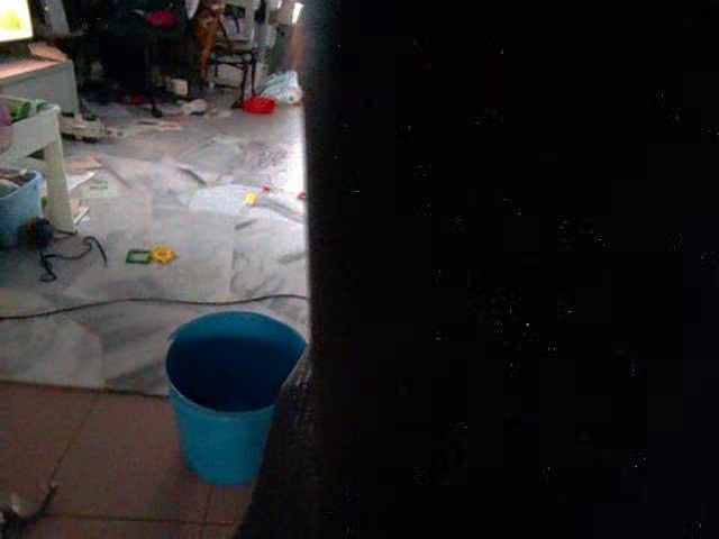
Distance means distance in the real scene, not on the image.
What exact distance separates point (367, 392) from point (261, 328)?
35.32 inches

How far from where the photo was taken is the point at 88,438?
903 millimetres

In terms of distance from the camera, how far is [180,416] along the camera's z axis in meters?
0.777

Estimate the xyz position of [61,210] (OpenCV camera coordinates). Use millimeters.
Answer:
(-917, -174, 1406)

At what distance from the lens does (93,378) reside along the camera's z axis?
3.343 feet

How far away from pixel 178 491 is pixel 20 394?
40.7cm

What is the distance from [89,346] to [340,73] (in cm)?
125.0

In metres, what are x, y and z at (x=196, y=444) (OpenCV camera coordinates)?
(-0.287, 0.310, 0.803)

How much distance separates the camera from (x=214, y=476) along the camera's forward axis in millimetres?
853

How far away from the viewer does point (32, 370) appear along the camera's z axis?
3.310 feet

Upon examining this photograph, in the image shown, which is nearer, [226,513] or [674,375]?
[674,375]

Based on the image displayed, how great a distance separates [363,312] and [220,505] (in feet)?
3.095

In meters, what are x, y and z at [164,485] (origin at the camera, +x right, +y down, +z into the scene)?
(-0.365, 0.408, 0.857)

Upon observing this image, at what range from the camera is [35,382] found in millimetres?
986

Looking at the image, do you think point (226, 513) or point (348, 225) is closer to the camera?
point (348, 225)

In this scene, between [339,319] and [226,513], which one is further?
[226,513]

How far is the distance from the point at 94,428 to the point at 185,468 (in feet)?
0.682

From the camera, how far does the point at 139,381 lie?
1035mm

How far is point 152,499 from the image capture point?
835 millimetres

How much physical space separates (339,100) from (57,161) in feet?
5.196

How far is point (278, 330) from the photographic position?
2.989 ft
